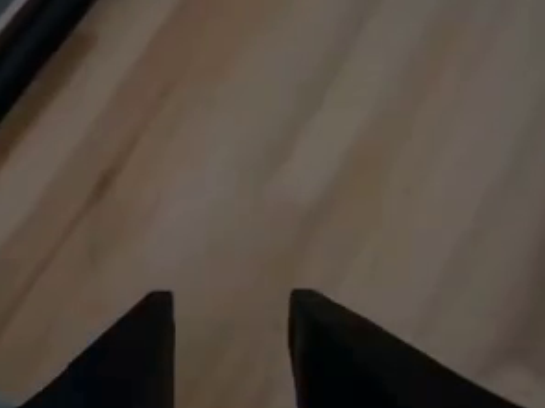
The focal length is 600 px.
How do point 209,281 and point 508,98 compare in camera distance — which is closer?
point 209,281

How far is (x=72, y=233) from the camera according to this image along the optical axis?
26.7 cm

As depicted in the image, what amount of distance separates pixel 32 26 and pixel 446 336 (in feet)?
0.790

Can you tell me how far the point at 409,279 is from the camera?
0.268 meters

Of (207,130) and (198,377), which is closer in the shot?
(198,377)

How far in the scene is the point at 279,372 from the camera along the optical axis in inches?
9.88

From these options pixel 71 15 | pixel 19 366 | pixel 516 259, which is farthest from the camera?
pixel 71 15

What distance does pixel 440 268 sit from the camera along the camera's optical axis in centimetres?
27.0

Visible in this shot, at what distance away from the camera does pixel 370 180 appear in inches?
11.15

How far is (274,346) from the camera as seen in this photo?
25.4cm

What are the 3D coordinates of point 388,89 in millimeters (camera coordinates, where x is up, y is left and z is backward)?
(55, -54, -300)

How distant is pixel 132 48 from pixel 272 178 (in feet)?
0.332

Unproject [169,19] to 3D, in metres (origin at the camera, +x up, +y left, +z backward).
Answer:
(0.096, 0.054, -0.309)

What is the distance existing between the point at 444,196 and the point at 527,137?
50 millimetres

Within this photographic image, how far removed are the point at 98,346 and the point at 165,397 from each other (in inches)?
0.60

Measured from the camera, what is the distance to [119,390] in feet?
0.215

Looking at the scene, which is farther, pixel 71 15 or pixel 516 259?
pixel 71 15

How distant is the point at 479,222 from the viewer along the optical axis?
0.279 meters

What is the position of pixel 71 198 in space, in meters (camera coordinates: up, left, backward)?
(0.003, 0.095, -0.272)

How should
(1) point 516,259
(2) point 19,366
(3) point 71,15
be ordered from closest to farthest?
1. (2) point 19,366
2. (1) point 516,259
3. (3) point 71,15

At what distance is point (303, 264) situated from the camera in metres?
0.267

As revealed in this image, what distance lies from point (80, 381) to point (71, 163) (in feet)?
0.745
